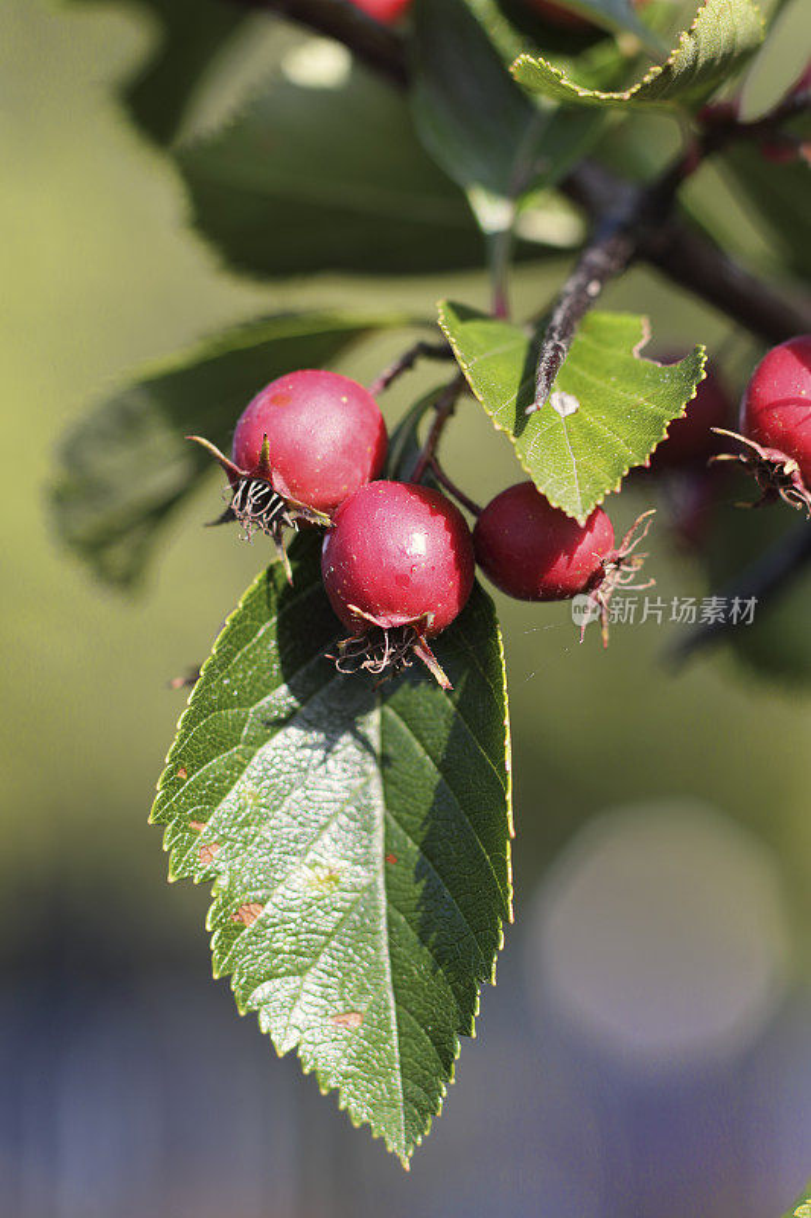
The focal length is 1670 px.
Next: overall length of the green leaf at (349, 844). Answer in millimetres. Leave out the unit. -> 54
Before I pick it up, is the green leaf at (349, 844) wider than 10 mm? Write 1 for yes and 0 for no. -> 1
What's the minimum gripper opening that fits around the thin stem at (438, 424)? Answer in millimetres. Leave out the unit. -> 1
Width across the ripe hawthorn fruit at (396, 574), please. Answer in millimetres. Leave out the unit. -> 12
